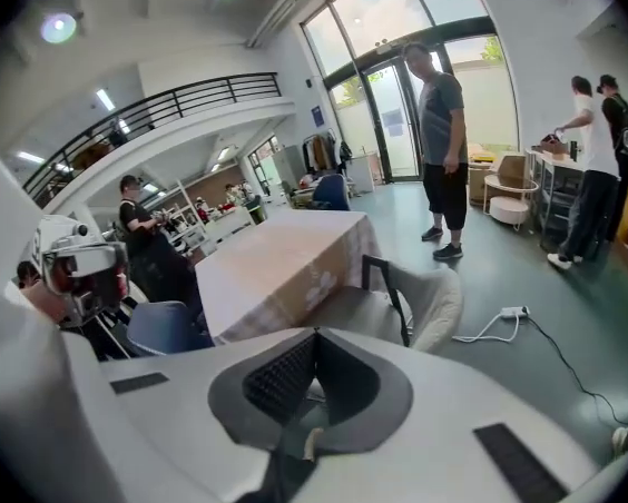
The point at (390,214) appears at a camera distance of 2.24 metres.
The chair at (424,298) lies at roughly 0.36 metres from the camera.
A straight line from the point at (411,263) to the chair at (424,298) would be 1.17 metres long.
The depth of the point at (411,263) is 1.36 metres.
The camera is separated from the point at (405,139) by 2.65 metres.
